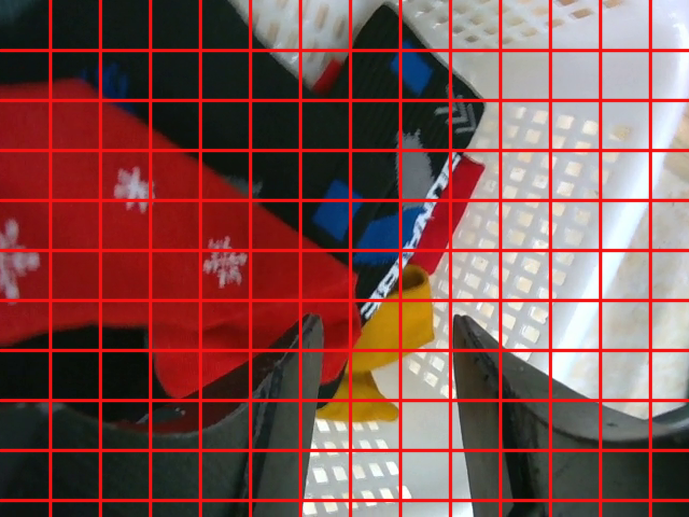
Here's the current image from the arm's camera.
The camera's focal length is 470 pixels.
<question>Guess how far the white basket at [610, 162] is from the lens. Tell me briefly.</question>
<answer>I'd estimate 203 millimetres.</answer>
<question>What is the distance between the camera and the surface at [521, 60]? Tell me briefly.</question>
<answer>Its depth is about 227 millimetres.</answer>
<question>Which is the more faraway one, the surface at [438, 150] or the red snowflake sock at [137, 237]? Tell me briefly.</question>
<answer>Probably the surface at [438, 150].</answer>
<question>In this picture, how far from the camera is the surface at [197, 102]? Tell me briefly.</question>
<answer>It's about 160 millimetres away.</answer>
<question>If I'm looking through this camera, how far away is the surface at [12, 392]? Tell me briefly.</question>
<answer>The camera is 151 millimetres from the surface at [12, 392].</answer>
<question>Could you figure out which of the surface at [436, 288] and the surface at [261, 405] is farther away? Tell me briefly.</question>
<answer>It would be the surface at [436, 288].</answer>
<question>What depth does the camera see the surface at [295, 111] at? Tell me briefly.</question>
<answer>Somewhere near 182 millimetres.</answer>
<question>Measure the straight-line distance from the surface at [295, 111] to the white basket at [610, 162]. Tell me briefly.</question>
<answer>Around 143 millimetres.</answer>
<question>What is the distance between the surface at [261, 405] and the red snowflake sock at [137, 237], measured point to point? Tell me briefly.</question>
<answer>I get 88 millimetres.</answer>
